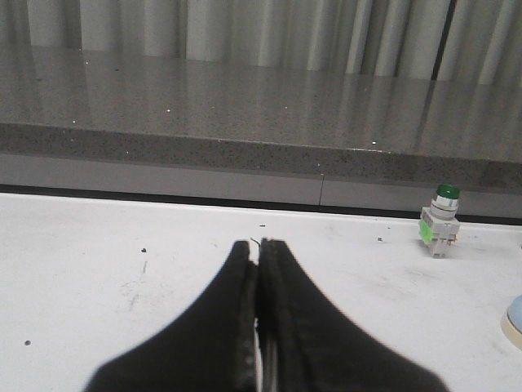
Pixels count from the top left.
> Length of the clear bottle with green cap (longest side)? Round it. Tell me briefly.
Around 8 centimeters, longest side.
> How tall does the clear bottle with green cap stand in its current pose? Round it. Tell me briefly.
I'd say 8 centimeters.
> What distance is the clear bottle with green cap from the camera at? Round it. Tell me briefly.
Close to 45 centimeters.
